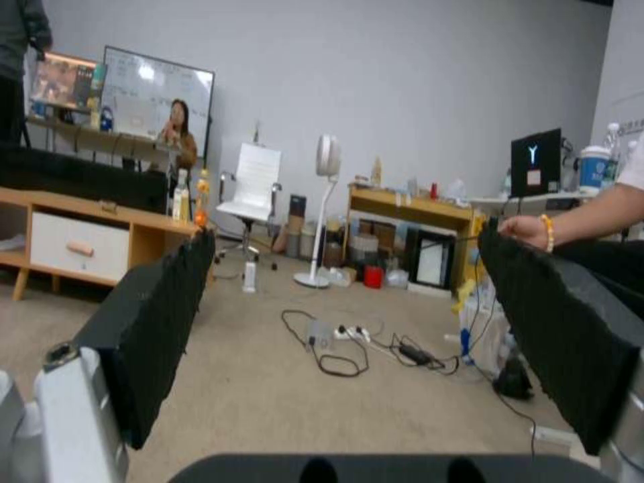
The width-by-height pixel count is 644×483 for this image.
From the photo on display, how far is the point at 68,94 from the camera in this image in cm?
274.0

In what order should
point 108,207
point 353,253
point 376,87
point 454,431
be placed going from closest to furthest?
point 454,431 < point 108,207 < point 353,253 < point 376,87

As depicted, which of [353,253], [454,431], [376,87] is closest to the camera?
[454,431]

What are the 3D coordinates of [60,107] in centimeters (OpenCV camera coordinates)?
(-217.8, -84.3, 271.5)

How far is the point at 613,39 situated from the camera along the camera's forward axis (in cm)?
342.5

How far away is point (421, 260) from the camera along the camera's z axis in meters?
3.59

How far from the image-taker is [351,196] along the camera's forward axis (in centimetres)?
369.9

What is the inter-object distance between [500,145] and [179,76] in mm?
4405

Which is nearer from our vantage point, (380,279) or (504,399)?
(504,399)

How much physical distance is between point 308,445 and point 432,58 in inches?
175.81

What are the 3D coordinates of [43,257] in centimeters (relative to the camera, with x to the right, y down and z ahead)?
(-127.1, 5.1, 148.6)

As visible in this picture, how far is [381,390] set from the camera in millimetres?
1429

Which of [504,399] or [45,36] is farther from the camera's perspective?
[45,36]

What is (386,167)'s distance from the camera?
4.54 metres

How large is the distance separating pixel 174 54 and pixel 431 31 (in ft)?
11.50

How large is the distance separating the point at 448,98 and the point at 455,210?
1.54m

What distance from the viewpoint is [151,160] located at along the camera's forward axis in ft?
9.69

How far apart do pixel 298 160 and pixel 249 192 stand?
4.624 ft

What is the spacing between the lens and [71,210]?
1459mm

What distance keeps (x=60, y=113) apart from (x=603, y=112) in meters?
5.18

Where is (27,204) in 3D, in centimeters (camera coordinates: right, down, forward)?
(-132.9, -12.7, 147.3)

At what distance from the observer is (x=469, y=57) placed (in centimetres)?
447.5

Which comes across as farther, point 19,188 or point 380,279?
point 380,279
